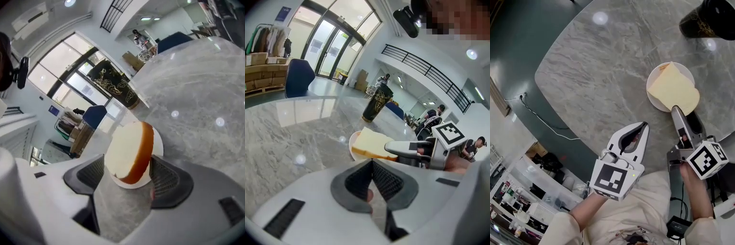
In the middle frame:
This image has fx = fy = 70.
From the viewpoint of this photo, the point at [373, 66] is 4.0 m away.
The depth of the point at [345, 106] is 0.4 m.
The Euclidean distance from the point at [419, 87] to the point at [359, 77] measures 3.7 m.
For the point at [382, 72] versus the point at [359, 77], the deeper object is the point at [382, 72].
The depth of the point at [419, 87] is 3.5 m.
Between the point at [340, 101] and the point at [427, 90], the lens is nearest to the point at [340, 101].
